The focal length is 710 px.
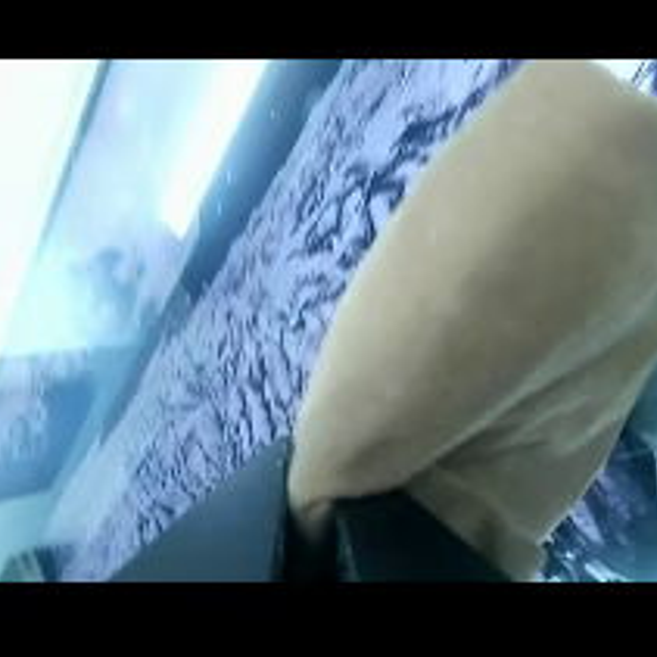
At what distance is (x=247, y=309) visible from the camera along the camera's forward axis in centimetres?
69.5

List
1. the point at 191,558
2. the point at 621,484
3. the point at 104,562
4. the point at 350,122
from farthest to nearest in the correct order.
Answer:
the point at 104,562, the point at 350,122, the point at 621,484, the point at 191,558

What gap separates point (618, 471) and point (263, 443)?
0.34 m

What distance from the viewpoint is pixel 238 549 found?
0.11m

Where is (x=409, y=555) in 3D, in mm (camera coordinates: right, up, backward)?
(12, -34, -106)

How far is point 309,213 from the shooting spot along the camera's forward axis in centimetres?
63.4

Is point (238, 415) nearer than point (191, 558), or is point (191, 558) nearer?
point (191, 558)

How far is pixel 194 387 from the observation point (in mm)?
758

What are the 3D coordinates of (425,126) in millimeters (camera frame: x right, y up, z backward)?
(73, 153, -553)

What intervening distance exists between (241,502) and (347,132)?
52.1 cm

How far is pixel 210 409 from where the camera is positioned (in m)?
0.74

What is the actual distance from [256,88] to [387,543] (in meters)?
0.63

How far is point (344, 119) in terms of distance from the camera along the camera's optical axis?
609mm

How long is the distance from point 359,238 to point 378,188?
43 millimetres

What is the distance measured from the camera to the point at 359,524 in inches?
4.83

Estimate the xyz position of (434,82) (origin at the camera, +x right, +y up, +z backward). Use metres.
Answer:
(0.079, 0.184, -0.551)

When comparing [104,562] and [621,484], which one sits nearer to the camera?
[621,484]

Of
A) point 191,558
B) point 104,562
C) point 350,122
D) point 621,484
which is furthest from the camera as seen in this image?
point 104,562

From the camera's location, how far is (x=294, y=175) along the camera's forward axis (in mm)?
649

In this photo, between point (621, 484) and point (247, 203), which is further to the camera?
point (247, 203)

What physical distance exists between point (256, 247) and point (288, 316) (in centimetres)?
7.8

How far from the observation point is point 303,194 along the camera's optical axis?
64.1 centimetres

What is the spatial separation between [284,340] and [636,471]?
0.32m
